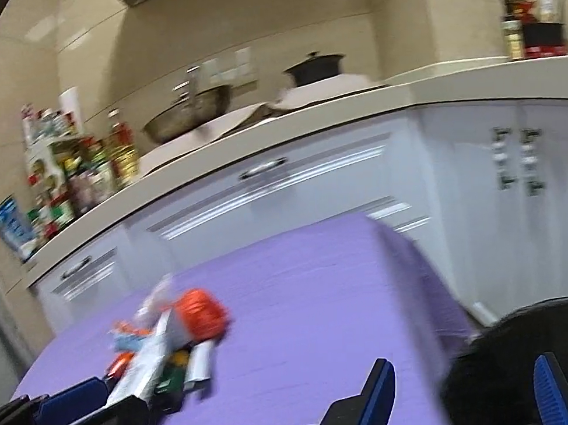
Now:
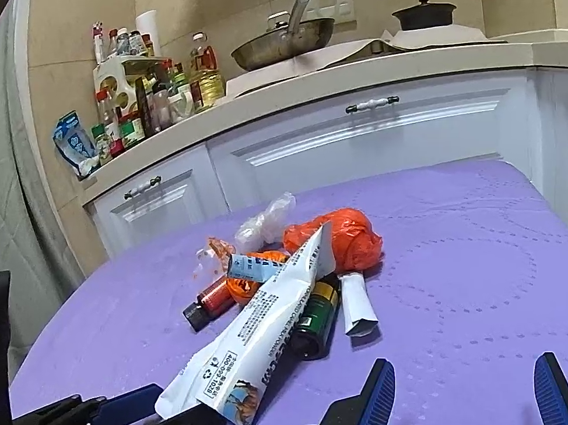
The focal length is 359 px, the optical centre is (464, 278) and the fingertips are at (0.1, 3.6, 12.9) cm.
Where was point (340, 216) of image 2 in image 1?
[189, 296]
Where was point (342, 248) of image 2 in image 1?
[192, 322]
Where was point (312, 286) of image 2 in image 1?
[168, 356]
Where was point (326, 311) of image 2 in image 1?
[180, 374]
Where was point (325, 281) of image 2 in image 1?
[183, 350]
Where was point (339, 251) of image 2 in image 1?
[191, 325]
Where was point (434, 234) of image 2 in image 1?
[273, 299]
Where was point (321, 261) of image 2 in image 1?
[174, 336]
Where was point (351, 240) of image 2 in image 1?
[195, 316]
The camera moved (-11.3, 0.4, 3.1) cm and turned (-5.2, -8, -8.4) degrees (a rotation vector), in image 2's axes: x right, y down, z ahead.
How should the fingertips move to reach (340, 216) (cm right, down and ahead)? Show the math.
Same point in image 1: (189, 296)
Lens distortion: too large to triangulate
Depth by eye ≈ 24.6 cm
Right of the camera ≈ -9.0 cm
Down from the camera ≈ -4.5 cm
From the fingertips = (right, down, depth) − fingertips = (-9.0, -4.5, 24.6) − (0.1, 3.6, 12.9) = (-9.1, -8.1, 11.7) cm
Is that point where the fingertips would close? no
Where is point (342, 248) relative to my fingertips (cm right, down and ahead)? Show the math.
Same point in image 1: (192, 322)
Lens distortion: too large to triangulate
Depth by eye ≈ 24.2 cm
Right of the camera ≈ -8.6 cm
Down from the camera ≈ -2.2 cm
From the fingertips = (right, down, depth) − fingertips = (-8.6, -2.2, 24.2) − (0.1, 3.6, 12.9) = (-8.7, -5.8, 11.3) cm
Is that point where the fingertips would close? no
